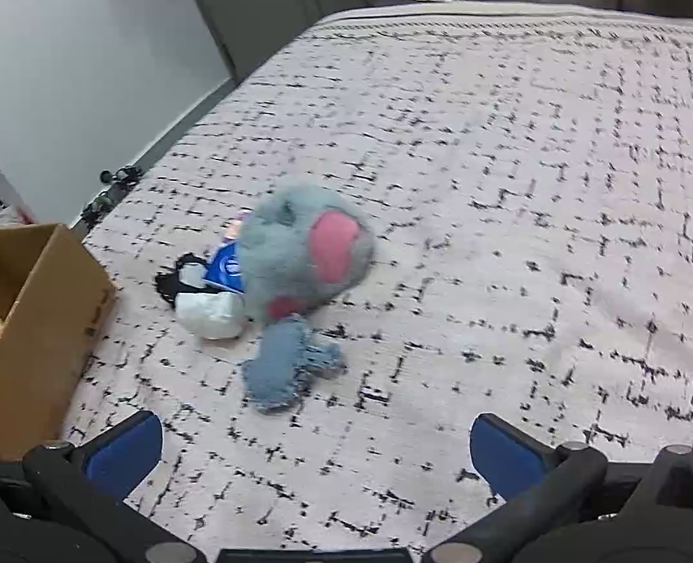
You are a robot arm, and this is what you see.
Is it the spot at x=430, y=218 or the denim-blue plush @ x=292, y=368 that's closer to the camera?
Looking at the spot at x=430, y=218 and the denim-blue plush @ x=292, y=368, what sits nearer the lens is the denim-blue plush @ x=292, y=368.
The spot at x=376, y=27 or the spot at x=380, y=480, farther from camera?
Of the pair the spot at x=376, y=27 and the spot at x=380, y=480, the one farther out is the spot at x=376, y=27.
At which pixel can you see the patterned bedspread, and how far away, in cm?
x=529, y=163, 37 cm
